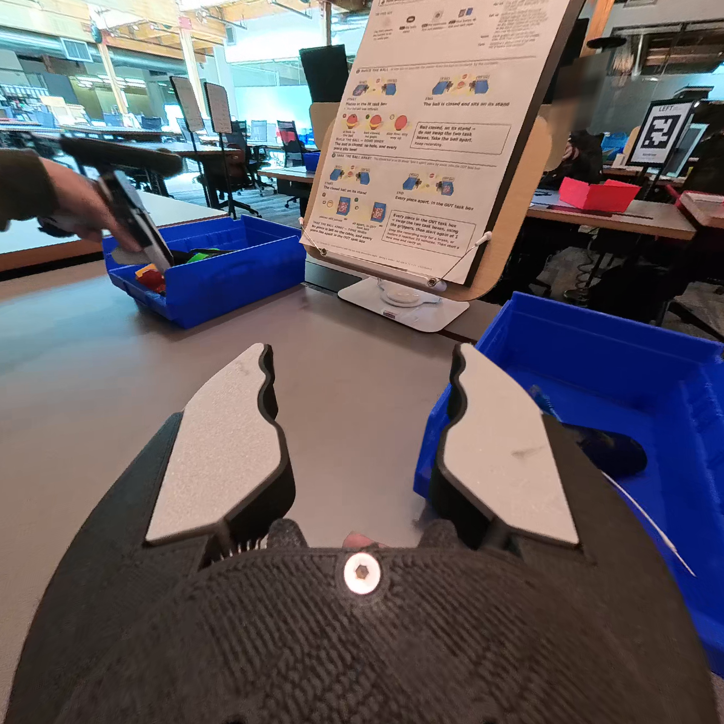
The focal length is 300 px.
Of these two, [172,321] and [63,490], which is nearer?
[63,490]

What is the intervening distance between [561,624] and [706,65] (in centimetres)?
750.4

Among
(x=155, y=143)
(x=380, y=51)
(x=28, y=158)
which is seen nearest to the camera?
(x=28, y=158)

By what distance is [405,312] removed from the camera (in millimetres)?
552

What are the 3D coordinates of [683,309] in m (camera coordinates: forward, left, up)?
(1.883, -1.990, 0.328)

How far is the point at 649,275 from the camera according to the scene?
61.06 inches

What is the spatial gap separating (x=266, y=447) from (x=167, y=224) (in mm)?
953

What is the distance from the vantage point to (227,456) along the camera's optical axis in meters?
0.07

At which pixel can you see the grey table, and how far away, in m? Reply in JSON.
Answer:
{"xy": [117, 352], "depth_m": 0.429}

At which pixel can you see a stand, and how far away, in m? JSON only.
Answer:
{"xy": [423, 157], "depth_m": 0.426}

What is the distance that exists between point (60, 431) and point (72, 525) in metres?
0.12

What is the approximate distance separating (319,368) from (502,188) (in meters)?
0.33

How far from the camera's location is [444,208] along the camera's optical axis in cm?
41.7

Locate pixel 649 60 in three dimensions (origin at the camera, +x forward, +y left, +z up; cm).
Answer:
(441.8, -418.2, 439.0)

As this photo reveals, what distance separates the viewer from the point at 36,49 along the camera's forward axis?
13.430ft

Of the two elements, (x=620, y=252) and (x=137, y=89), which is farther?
(x=137, y=89)

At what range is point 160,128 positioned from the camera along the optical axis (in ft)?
13.53

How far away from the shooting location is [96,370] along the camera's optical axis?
1.300 ft

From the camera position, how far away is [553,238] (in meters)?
1.46

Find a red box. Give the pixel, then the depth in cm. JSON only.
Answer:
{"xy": [595, 193], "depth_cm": 132.7}
